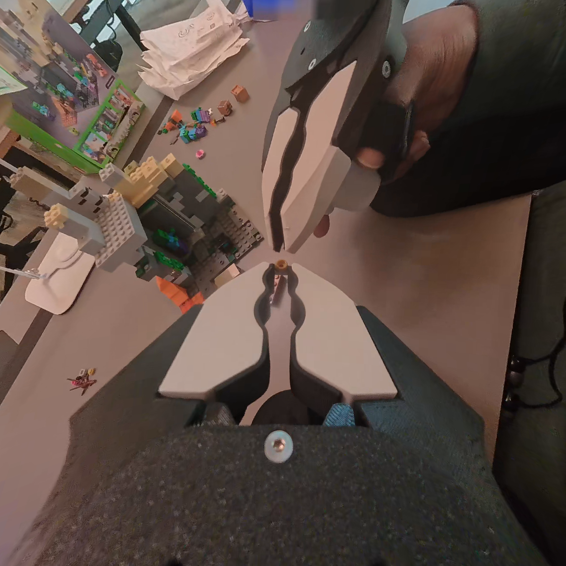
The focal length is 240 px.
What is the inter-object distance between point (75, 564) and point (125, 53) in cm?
435.6

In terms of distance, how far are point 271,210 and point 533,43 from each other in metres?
0.195

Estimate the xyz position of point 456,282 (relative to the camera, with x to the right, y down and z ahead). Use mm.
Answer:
(137, 0, 188)

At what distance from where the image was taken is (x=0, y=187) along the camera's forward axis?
3.865ft

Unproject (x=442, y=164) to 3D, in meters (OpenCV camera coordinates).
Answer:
(0.141, -0.104, 0.210)

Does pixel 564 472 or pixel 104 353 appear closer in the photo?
pixel 564 472

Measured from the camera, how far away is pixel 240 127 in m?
0.368

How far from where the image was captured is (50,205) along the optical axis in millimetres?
216

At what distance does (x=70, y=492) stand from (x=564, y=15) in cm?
30.4

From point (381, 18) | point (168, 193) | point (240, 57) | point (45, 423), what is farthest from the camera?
point (240, 57)

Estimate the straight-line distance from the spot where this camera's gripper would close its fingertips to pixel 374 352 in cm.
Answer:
8.1

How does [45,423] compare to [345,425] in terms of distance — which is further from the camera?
[45,423]

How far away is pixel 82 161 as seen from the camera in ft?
1.532

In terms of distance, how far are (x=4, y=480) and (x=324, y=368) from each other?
48.3cm

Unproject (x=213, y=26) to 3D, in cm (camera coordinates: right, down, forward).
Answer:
(-13.4, -49.7, 46.0)

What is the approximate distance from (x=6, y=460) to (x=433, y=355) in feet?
1.718

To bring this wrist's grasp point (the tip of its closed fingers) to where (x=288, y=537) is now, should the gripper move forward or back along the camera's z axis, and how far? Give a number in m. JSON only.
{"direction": "back", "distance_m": 0.105}

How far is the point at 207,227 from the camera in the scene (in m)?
0.312

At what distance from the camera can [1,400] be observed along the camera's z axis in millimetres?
359

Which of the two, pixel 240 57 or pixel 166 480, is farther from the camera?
pixel 240 57

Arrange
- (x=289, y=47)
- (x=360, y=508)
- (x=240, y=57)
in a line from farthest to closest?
(x=240, y=57)
(x=289, y=47)
(x=360, y=508)

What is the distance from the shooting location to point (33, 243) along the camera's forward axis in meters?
1.797

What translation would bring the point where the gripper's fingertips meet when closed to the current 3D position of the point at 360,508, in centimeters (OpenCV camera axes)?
(1.5, 4.9, -10.2)

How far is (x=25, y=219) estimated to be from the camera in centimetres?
237.2

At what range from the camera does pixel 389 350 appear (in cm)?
7.6

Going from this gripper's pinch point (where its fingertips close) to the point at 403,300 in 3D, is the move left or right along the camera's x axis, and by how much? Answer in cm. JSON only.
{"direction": "right", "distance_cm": 10.1}

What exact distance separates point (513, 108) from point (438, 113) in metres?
0.059
